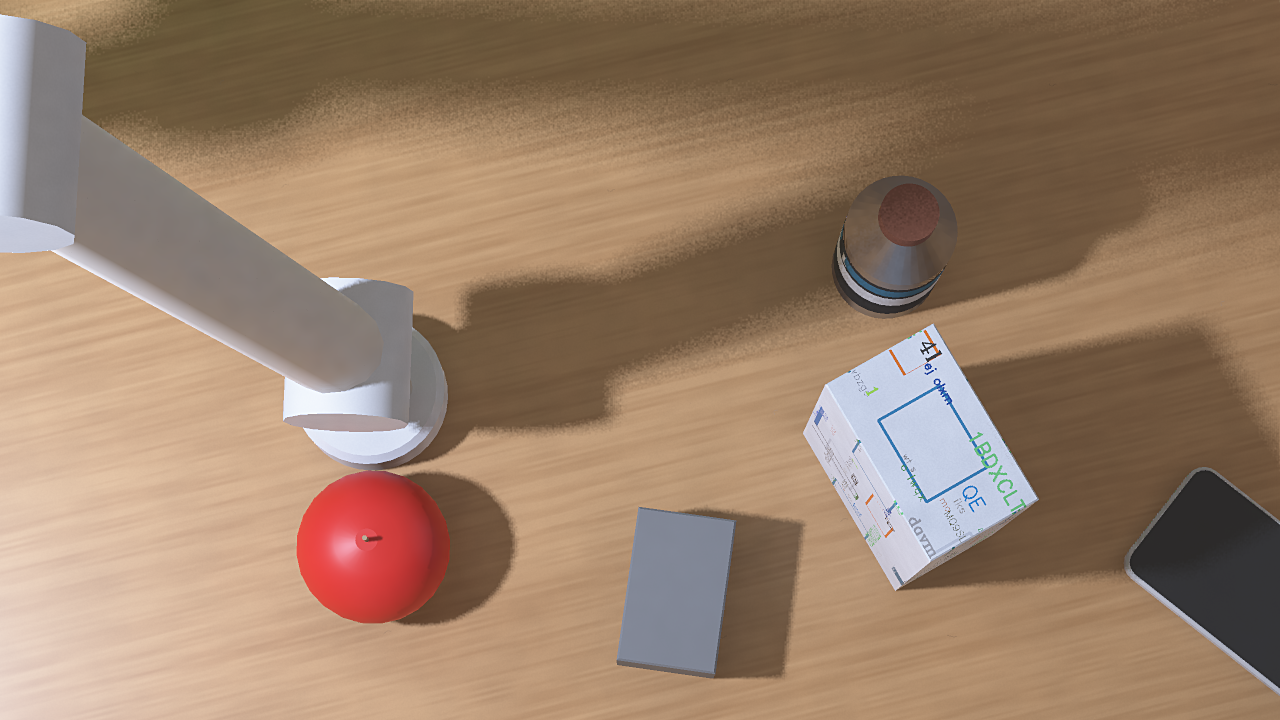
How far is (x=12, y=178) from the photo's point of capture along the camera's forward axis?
2.773ft

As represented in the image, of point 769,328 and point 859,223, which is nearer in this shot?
point 859,223

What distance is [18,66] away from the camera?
0.851 meters

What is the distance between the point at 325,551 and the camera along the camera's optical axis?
133.5cm

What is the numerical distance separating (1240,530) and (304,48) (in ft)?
1.924

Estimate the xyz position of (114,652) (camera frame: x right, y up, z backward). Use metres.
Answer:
(-0.286, -0.159, -1.395)

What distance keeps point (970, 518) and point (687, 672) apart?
0.205 metres

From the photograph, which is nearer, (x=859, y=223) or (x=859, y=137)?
(x=859, y=223)

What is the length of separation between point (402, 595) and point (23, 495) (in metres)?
0.231

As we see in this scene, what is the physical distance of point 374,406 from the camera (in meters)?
1.260

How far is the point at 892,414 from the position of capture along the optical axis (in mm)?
1252

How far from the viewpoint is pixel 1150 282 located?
4.702 feet

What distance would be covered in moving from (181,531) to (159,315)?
122 millimetres

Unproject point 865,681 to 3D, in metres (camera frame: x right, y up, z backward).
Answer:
(0.122, -0.175, -1.394)

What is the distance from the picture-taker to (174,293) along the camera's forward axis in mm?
1024

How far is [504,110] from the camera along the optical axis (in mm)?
1449
